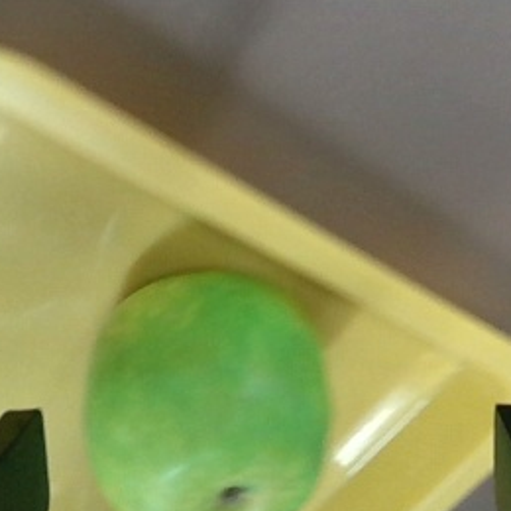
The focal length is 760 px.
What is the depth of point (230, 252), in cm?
25.9
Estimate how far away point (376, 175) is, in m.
0.258
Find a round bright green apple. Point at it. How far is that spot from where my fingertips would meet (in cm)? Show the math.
Where the fingertips would meet: at (271, 421), depth ~ 16.4 cm
Round bright green apple: at (209, 396), depth ~ 21.8 cm
Forward = object depth - fingertip depth = 21.8 - 16.4 = 5.4 cm
Right of the fingertips ~ -2.1 cm
Down from the fingertips ~ 1.3 cm
Distance = sqrt(forward**2 + right**2 + down**2) = sqrt(5.4**2 + (-2.1)**2 + 1.3**2) = 5.9 cm
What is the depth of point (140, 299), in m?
0.251
